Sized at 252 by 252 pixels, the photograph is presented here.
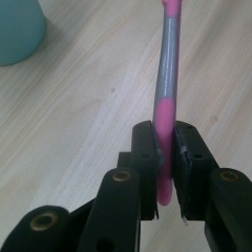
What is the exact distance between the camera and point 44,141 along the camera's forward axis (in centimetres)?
18.3

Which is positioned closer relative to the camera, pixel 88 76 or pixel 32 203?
pixel 32 203

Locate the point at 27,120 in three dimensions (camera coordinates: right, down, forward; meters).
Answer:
(-0.079, -0.005, 0.188)

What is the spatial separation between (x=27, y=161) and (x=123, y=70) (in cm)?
10.5

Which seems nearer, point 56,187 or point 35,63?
point 56,187

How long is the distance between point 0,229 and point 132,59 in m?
0.166

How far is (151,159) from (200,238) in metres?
0.124

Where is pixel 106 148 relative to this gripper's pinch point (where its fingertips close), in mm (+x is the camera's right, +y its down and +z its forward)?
(-32, 11, 67)

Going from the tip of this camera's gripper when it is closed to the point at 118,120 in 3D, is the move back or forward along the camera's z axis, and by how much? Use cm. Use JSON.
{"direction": "forward", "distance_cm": 7.2}

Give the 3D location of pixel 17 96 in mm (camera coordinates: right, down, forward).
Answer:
(-90, -25, 193)

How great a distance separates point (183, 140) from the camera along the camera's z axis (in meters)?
0.078

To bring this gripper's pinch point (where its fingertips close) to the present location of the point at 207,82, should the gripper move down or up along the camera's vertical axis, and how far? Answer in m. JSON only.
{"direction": "up", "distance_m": 0.043}

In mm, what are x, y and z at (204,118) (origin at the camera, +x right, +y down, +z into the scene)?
(63, -6, 179)

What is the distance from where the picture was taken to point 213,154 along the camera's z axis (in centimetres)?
17.2

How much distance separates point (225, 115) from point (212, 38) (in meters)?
0.071

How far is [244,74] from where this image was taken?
18.5 centimetres

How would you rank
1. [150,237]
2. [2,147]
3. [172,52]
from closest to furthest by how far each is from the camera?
1. [172,52]
2. [150,237]
3. [2,147]

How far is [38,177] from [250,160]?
6.43 inches

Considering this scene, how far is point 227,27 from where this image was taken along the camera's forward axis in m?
0.197

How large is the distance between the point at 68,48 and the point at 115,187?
0.549 ft

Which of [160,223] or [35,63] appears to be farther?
[35,63]

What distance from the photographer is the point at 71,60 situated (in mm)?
198

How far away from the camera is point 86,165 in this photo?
177mm

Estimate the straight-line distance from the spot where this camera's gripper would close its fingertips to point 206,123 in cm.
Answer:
8.2

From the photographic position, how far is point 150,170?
69 mm

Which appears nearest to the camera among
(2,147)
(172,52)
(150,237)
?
(172,52)

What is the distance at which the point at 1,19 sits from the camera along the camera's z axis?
0.502ft
